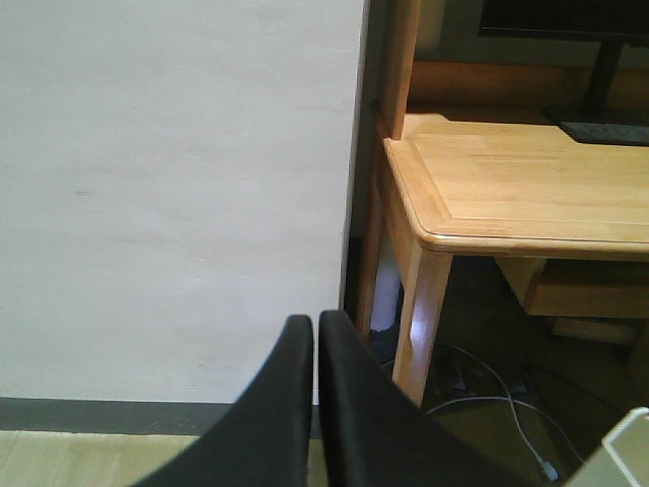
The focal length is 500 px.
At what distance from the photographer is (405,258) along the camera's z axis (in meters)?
0.645

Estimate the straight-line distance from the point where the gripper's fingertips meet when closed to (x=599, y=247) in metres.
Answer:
0.539

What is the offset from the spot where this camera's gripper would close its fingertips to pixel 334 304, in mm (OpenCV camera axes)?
(40, 125, 839)

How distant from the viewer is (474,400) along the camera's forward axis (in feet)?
4.240

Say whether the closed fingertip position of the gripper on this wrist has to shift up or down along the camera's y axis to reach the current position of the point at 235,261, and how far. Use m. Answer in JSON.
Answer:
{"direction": "down", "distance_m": 0.038}

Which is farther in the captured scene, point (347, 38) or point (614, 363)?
point (614, 363)

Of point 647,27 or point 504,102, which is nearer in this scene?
point 647,27

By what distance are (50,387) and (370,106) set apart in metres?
0.865

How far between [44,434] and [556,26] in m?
1.241

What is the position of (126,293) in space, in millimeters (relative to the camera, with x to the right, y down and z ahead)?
(-347, 130, 941)

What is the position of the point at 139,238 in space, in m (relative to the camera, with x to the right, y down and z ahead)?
(-0.303, 0.026, 0.883)

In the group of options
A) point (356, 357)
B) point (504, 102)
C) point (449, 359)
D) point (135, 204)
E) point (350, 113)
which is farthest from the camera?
point (449, 359)

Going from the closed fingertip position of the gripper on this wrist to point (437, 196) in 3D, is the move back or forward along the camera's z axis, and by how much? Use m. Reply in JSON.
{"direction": "forward", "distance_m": 0.520}

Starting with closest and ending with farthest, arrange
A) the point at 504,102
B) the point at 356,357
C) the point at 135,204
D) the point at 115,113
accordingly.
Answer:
the point at 356,357 < the point at 115,113 < the point at 135,204 < the point at 504,102

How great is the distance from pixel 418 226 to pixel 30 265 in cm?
70.9

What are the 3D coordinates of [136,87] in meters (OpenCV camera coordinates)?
(-0.247, -0.191, 0.707)

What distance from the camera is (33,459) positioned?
102.8cm

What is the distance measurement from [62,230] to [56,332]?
23.5 centimetres

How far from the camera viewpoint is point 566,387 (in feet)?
4.396

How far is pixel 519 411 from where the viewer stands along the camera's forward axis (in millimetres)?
1268

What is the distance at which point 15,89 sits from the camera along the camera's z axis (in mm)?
703

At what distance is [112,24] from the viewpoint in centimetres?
66.8

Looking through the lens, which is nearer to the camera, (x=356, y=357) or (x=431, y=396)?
(x=356, y=357)

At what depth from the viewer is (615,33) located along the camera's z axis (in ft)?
2.599

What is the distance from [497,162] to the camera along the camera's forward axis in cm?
74.2

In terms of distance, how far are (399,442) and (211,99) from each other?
69.4 centimetres

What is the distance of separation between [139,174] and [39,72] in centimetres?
20.3
